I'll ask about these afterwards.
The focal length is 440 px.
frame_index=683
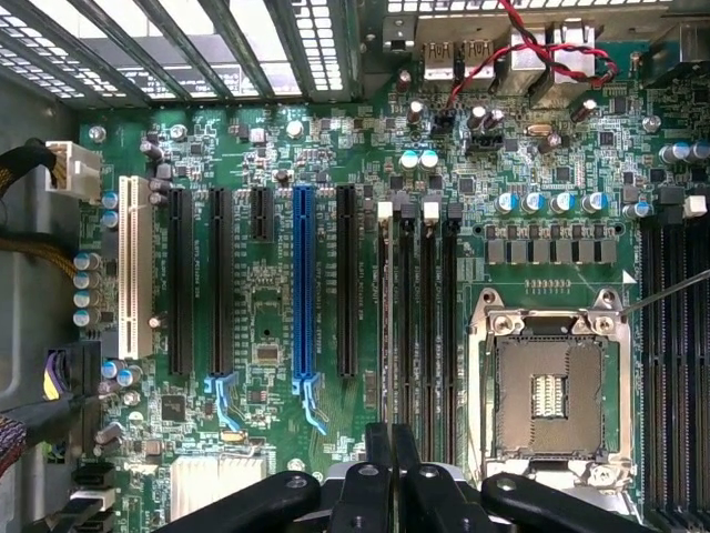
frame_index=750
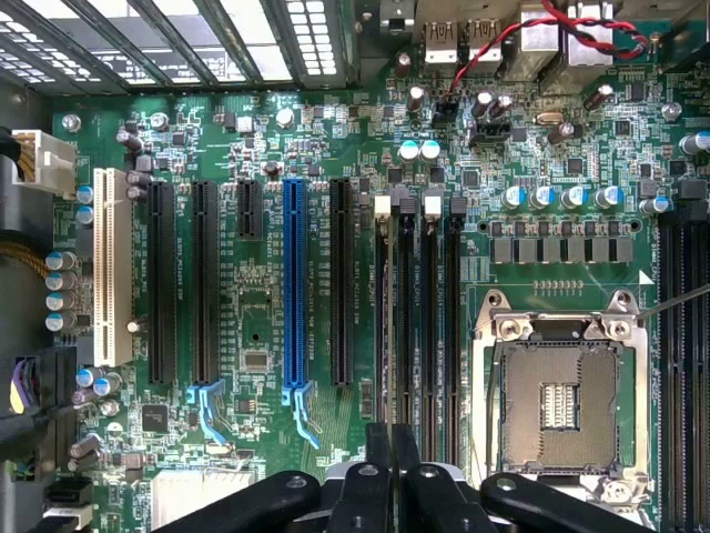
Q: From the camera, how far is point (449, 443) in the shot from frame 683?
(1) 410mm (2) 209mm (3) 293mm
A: 2
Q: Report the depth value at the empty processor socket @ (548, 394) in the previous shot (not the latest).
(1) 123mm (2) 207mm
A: 2
